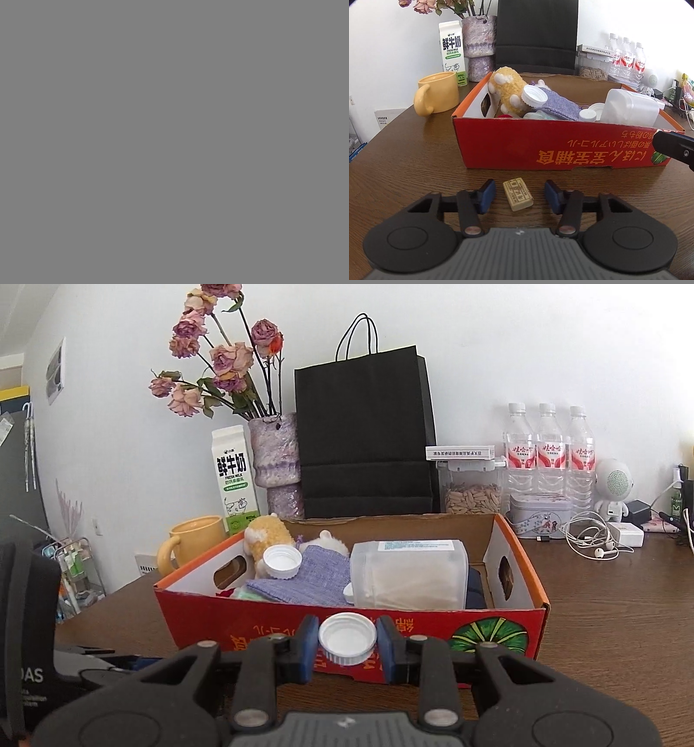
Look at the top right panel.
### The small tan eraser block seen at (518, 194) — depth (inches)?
5.9 inches

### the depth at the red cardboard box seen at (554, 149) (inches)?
6.6 inches

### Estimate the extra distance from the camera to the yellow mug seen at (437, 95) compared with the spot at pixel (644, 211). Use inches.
6.6 inches

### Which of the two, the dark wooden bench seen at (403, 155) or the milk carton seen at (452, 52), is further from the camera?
the milk carton

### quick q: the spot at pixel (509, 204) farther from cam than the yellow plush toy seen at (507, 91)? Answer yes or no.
no

